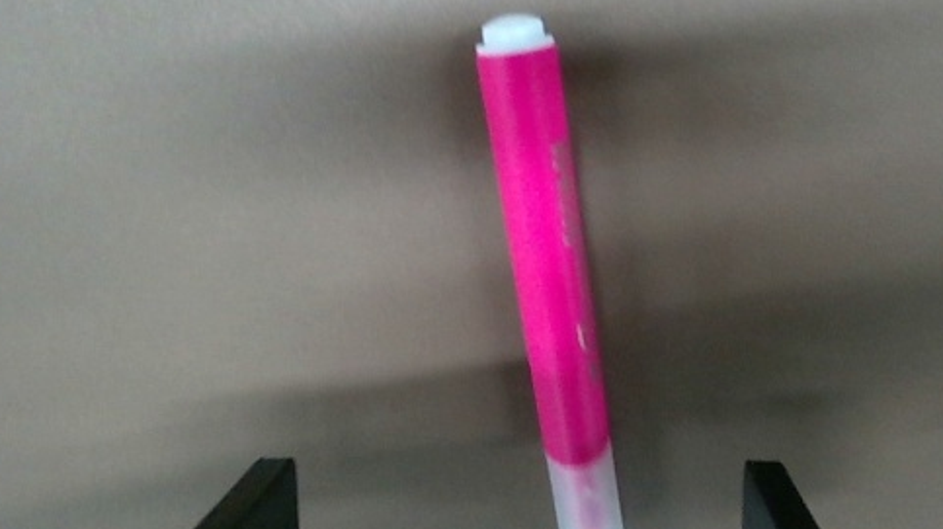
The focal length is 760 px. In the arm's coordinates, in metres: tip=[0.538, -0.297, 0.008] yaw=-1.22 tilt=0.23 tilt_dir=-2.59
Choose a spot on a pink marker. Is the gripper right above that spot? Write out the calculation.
Pink marker: pixel (518, 57)
Where the gripper would land: (523, 434)
Gap right in the picture ≈ 0.002 m
Gap up in the picture ≈ 0.090 m
Picture right, in the arm's axes = (cos(yaw), sin(yaw)) = (cos(-1.22), sin(-1.22)) = (0.344, -0.939)
Picture up, in the arm's axes = (-sin(yaw), cos(yaw)) = (0.939, 0.344)
Move = gap right × picture right + gap up × picture up = 0.002 × (0.344, -0.939) + 0.090 × (0.939, 0.344) = (0.085, 0.029) m
Target = tip + move = (0.538, -0.297) + (0.085, 0.029) = (0.623, -0.268) m
Distance to move = √(0.085² + 0.029²) = 0.090 m
Lined up (within 0.02 m)? 0.090 ≥ 0.02, so no
